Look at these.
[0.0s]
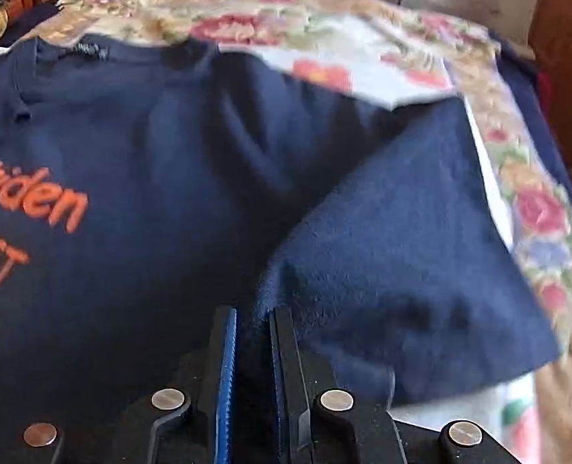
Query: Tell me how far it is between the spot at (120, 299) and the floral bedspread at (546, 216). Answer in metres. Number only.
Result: 0.622
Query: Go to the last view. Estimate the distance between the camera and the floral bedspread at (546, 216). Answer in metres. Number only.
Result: 0.560
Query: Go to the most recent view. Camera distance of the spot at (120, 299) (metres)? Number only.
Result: 0.161
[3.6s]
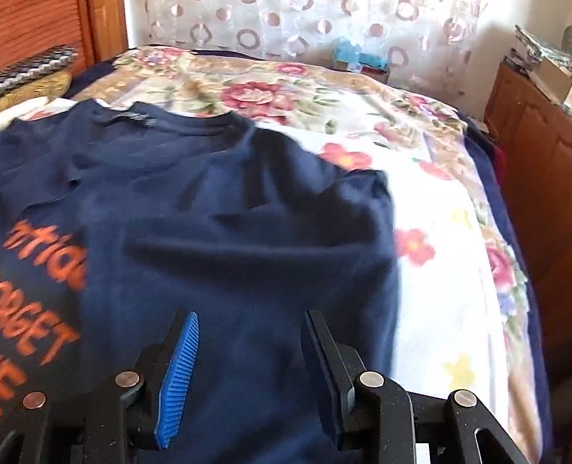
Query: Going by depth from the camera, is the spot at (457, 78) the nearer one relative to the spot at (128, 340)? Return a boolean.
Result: false
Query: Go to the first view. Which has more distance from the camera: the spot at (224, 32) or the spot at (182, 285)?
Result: spot at (224, 32)
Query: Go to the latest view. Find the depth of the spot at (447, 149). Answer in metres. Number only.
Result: 0.834
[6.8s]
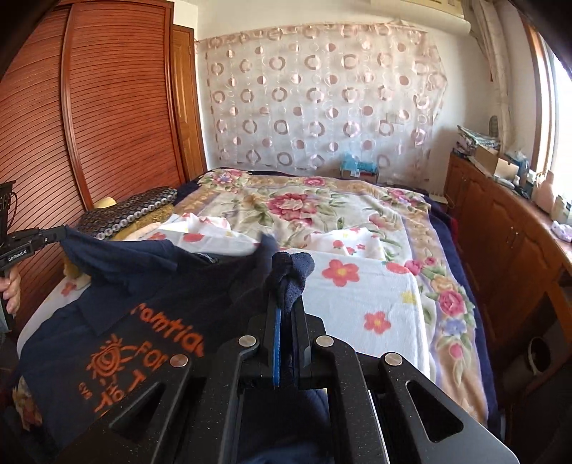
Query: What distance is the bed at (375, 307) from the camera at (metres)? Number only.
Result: 0.229
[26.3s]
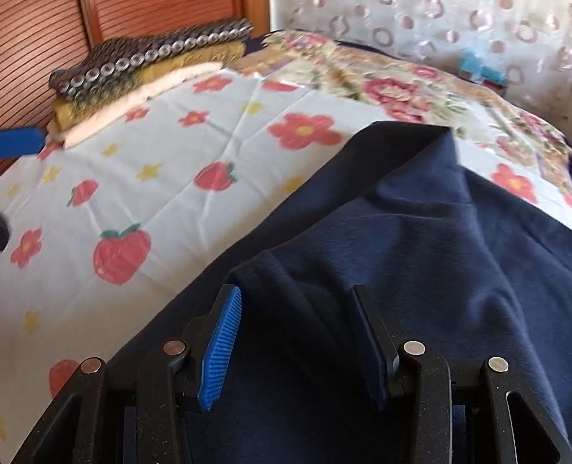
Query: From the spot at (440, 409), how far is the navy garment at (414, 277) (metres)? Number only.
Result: 0.094
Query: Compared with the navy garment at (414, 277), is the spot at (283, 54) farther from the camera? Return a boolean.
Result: true
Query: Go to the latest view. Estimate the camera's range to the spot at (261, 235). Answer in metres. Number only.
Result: 0.166
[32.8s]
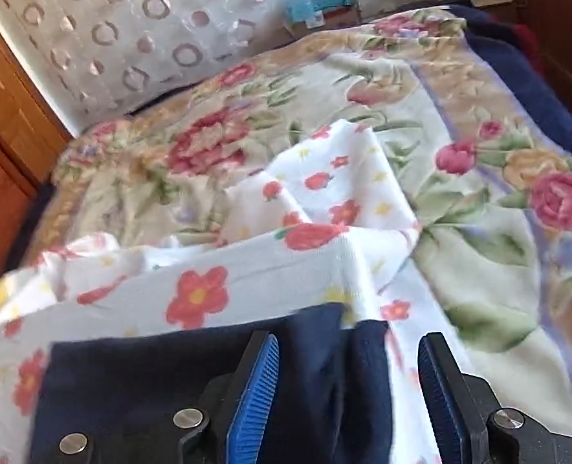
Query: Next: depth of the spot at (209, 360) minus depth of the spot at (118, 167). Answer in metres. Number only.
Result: -0.894
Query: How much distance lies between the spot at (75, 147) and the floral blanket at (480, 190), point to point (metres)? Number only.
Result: 1.290
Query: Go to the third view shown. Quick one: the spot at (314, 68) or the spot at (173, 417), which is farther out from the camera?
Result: spot at (314, 68)
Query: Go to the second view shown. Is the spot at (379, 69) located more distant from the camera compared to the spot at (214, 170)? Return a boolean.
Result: true
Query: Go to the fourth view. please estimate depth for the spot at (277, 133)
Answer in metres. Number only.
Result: 0.263
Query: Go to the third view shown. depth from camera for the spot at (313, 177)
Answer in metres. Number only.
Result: 1.276
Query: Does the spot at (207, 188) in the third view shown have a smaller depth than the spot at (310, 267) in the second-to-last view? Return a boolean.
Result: false
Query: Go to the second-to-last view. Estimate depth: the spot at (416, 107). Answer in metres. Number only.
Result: 0.792
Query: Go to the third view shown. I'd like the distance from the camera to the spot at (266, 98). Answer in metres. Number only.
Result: 1.628
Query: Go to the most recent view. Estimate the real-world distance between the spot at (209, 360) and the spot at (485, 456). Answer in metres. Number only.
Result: 0.153
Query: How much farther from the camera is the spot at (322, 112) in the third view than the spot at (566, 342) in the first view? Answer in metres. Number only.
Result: 1.176
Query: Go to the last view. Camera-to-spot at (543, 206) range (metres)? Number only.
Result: 0.475
